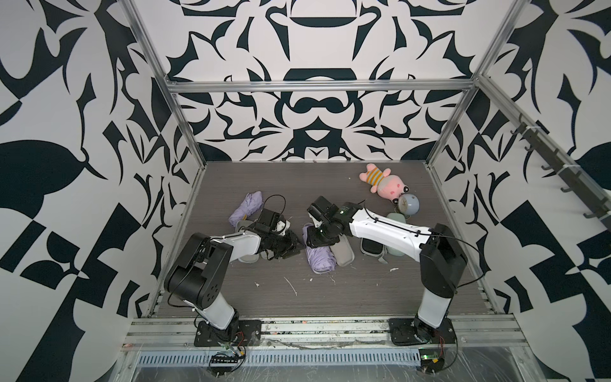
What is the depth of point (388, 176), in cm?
107.2
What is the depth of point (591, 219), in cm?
53.9
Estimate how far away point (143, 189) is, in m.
0.84
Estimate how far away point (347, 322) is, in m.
0.79
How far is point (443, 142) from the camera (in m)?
1.16
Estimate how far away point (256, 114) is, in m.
1.07
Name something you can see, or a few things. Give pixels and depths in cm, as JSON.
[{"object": "blue round alarm clock", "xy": [408, 204], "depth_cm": 97.4}, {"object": "aluminium cage frame", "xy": [512, 331], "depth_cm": 76.8}, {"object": "pink plush pig toy", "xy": [389, 187], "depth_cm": 104.9}, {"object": "white perforated cable tray", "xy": [353, 358], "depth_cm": 71.4}]
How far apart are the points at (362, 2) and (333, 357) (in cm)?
108.5
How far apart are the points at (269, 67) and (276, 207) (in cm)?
52.8
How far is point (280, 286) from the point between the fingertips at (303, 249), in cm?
14.9
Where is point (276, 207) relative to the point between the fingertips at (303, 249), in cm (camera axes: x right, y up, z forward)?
-9.3, 16.0, -4.9
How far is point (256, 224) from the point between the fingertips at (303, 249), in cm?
22.9
